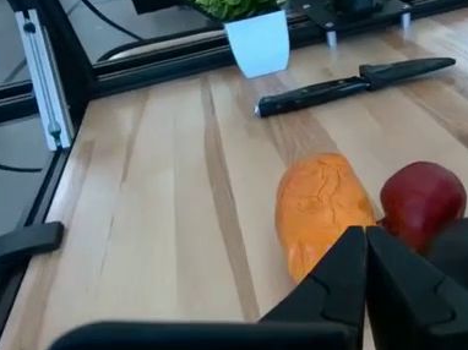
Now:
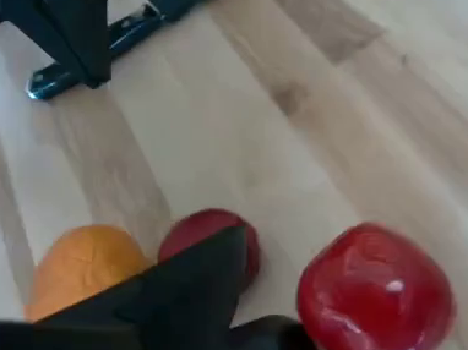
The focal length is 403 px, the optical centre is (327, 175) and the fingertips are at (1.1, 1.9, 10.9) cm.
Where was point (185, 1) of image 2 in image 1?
[386, 79]
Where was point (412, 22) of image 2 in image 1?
out of view
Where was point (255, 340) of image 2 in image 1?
out of view
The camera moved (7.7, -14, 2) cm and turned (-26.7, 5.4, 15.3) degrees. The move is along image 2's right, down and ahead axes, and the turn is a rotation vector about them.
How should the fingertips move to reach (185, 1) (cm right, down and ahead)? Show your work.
Match in image 1: (386, 79)
Lens distortion: small
Without the rotation = (386, 79) rotated by (26.7, -5.4, -15.3) degrees = (294, -172)
Parallax in y = -172 - 1 = -173 px
Pixels from centre = -172 - 175 = -347 px
Depth = (focal length * move down - pixels from centre * move ahead) / parallax = (403 * (-14) - (-347) * 2) / (-173) = (-5642 - (-694)) / (-173) = -4948 / (-173) = 28.6 cm
Right of the camera = (x - centre x) * depth / focal length = (185 - 327) * 28.6 / 403 = -10.1 cm
Down from the camera = (y - centre y) * depth / focal length = (1 - 175) * 28.6 / 403 = -12.3 cm
From the fingertips = (right, down, depth) - fingertips = (-10.1, -12.3, 28.6) - (1.1, 1.9, 10.9) = (-11.2, -14.2, 17.7) cm
Between the fingers? no
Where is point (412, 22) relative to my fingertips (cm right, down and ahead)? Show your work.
Match in image 1: out of view, so can't triangulate
Depth: about 24.7 cm
Right of the camera = (x - centre x) * depth / focal length = (412 - 327) * 24.7 / 403 = 5.2 cm
Down from the camera = (y - centre y) * depth / focal length = (22 - 175) * 24.7 / 403 = -9.4 cm
From the fingertips = (right, down, depth) - fingertips = (5.2, -9.4, 24.7) - (1.1, 1.9, 10.9) = (4.1, -11.3, 13.8) cm
Between the fingers? no
